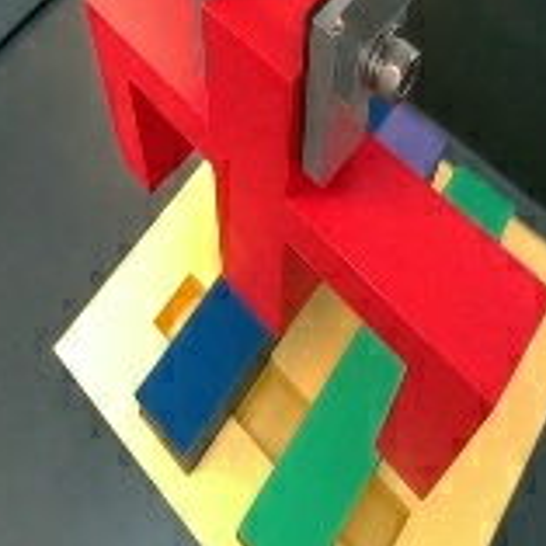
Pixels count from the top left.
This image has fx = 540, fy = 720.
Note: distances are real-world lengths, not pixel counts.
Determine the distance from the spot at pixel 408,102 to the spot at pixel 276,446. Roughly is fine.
about 24 cm

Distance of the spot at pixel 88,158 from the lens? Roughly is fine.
about 42 cm

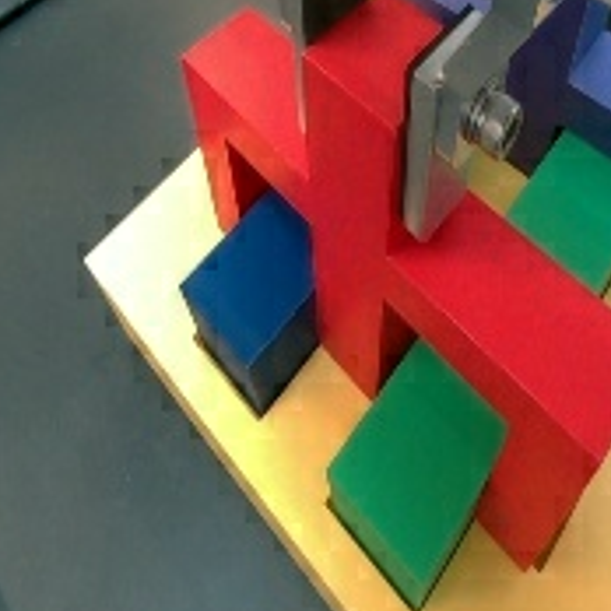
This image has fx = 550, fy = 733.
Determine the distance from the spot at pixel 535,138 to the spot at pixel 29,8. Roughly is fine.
about 37 cm

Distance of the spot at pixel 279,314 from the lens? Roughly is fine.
about 18 cm

